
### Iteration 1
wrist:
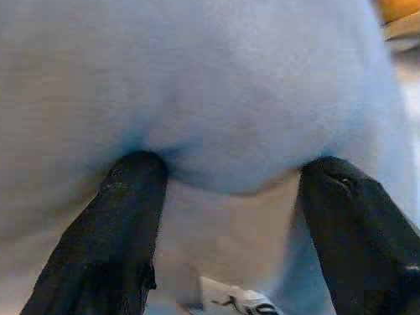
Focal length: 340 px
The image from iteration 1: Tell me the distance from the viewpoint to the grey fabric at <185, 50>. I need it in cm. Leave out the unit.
7.6


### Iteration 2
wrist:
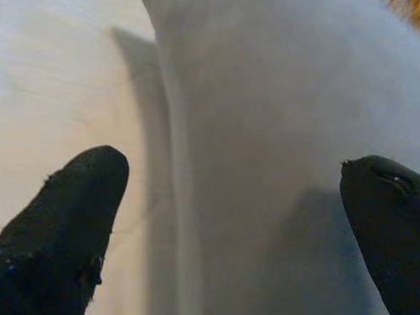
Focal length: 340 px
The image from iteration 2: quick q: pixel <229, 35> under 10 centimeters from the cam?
Nope.

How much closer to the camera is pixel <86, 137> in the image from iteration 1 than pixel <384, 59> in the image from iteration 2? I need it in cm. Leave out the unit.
8.5

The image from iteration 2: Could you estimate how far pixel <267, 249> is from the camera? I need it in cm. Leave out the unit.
10.9

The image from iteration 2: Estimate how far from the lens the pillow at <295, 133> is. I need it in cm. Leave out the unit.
13.3

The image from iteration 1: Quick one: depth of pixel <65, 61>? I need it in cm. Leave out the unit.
7.2

